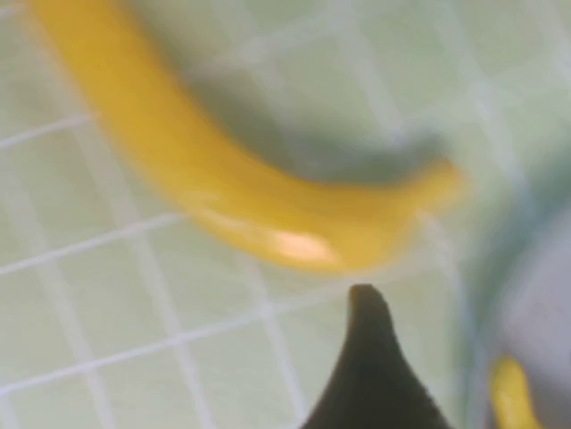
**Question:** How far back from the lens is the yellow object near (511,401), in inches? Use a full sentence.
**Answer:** The yellow object near (511,401) lies at roughly 8.8 inches from the camera.

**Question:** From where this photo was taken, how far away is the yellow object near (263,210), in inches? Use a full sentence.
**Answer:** The camera sees the yellow object near (263,210) at a depth of 7.4 inches.

